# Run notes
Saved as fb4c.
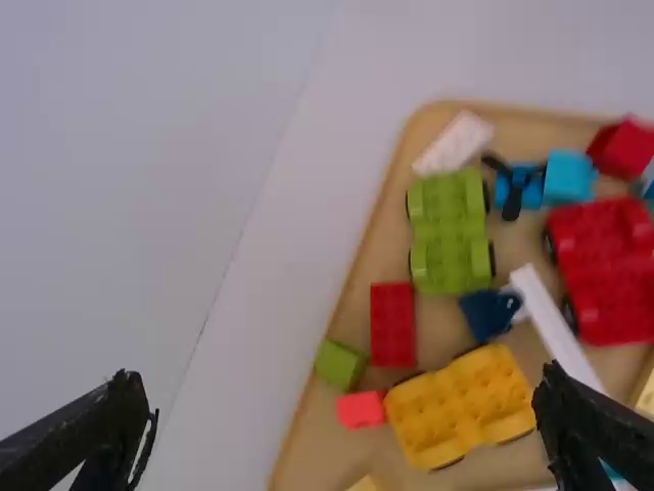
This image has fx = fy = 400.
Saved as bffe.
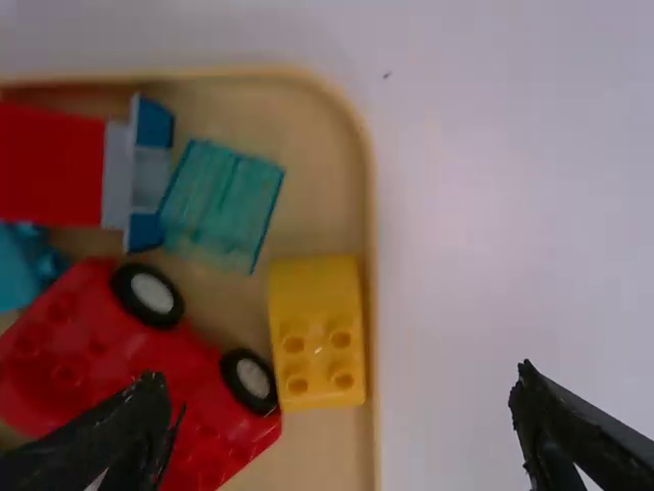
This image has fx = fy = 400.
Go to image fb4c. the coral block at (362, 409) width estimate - 2.1 centimetres
